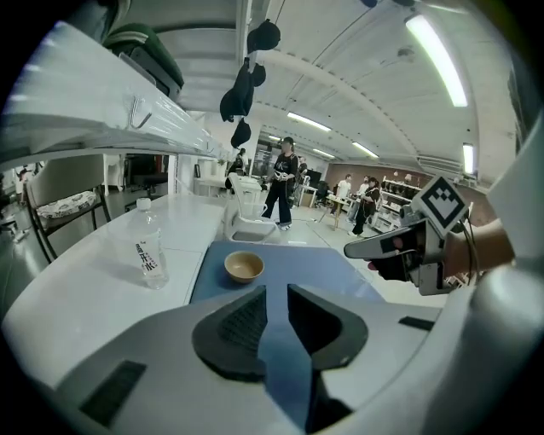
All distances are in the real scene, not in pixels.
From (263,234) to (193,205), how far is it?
598mm

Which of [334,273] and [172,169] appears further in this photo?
[172,169]

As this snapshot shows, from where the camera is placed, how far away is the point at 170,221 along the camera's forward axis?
0.577m

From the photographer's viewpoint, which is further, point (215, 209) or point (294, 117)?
point (294, 117)

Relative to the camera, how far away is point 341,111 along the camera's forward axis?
224.8 centimetres

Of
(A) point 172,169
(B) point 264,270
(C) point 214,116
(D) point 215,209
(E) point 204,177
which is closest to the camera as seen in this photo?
(B) point 264,270

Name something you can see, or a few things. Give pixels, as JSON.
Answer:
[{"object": "clear water bottle", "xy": [149, 252]}]

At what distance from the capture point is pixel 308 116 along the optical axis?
299.8 cm

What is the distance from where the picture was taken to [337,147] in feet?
14.766

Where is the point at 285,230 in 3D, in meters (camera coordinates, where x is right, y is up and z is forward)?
(0.240, -0.241, 2.294)

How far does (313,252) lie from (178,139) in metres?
0.607

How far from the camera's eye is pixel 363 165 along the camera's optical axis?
415.3cm

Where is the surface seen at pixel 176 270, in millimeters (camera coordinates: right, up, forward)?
(-284, -158, 314)

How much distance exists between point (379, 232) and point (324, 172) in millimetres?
3145

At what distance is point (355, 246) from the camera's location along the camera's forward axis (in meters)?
0.179

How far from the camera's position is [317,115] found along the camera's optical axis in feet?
9.186

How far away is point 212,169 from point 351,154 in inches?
215.21

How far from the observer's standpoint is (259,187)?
1.540 meters
